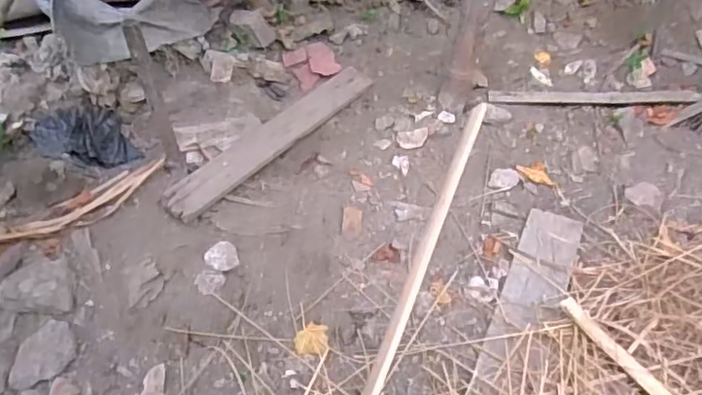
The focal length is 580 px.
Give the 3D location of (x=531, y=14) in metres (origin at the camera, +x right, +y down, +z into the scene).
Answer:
(0.488, -0.496, 1.580)

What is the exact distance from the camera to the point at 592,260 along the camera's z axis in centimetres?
109.8

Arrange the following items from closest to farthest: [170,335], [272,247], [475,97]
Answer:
[170,335], [272,247], [475,97]

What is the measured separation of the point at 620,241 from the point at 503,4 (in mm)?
768

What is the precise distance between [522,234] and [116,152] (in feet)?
2.917

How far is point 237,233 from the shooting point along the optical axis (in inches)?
45.45

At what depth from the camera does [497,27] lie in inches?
60.97

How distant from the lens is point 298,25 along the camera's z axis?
1.487 meters

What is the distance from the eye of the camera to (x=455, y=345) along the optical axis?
100.8 centimetres

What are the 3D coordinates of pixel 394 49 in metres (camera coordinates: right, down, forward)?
(0.112, -0.382, 1.505)

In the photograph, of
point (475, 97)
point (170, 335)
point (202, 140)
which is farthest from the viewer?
point (475, 97)

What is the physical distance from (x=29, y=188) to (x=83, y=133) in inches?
6.40

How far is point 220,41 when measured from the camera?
1.430m

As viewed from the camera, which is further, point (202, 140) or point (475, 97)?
point (475, 97)

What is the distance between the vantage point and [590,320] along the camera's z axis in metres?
0.949

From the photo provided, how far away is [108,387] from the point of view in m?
0.966

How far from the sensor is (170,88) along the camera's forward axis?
1.346 meters

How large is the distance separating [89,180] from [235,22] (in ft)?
1.671

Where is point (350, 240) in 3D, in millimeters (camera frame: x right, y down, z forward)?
(-1, 85, 1141)

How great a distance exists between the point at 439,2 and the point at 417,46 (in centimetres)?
18.0

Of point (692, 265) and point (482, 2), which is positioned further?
point (482, 2)

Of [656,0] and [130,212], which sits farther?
[656,0]

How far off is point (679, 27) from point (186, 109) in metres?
1.266
